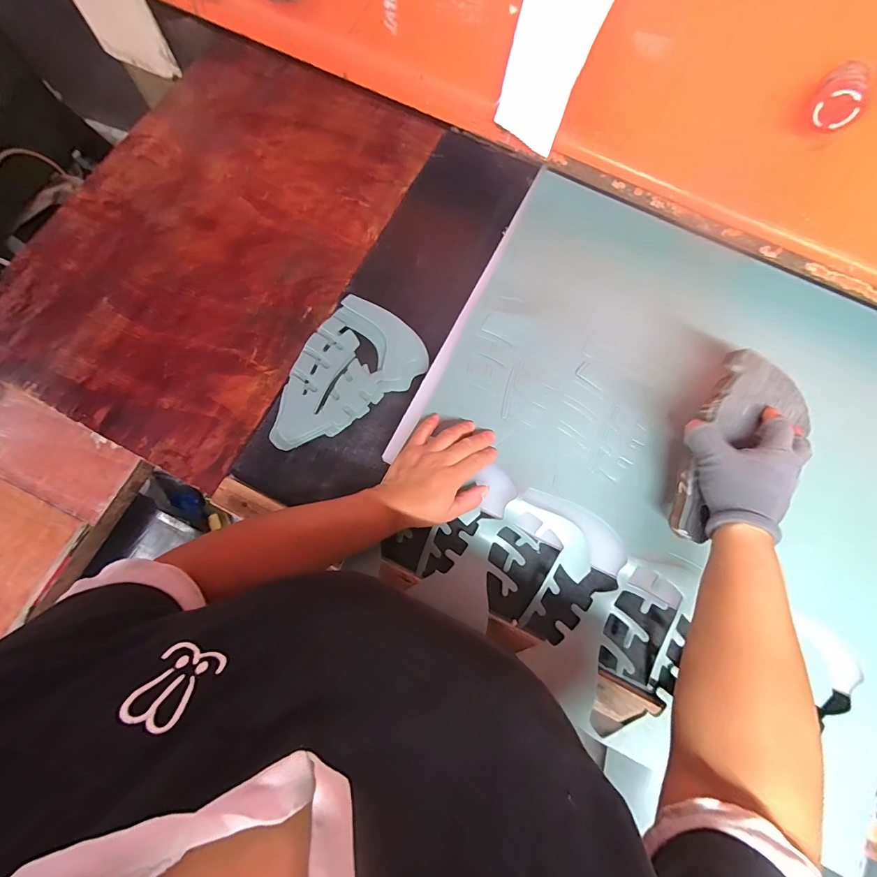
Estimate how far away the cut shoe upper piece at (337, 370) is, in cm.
50.9
